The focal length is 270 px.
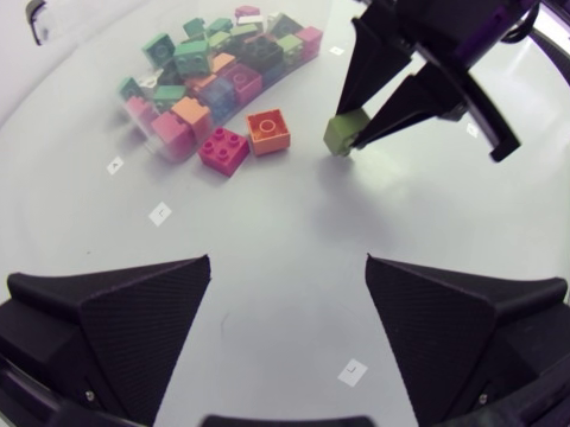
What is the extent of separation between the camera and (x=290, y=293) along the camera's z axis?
191 mm

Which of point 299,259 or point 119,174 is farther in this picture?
point 119,174

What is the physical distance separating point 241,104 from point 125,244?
0.170 m

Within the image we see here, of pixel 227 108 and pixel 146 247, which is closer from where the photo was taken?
pixel 146 247

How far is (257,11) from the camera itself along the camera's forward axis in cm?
16.0

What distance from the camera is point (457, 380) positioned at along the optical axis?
0.045 m

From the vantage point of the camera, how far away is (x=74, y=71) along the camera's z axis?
311 millimetres

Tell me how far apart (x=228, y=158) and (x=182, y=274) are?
0.470ft

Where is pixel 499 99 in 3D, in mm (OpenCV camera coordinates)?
(315, -160, 274)

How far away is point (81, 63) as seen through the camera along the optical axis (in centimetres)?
31.8

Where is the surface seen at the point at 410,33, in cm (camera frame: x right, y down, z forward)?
(7.4, -10.4, 11.9)

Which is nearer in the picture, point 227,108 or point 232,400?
point 232,400

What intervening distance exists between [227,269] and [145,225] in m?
0.083

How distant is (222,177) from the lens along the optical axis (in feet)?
0.742

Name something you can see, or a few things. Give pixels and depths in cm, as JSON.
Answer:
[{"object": "green brick", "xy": [342, 131], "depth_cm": 18.7}]

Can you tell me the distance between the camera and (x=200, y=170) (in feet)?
0.752

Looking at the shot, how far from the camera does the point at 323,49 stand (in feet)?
0.966

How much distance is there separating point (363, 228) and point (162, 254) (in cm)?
16.4
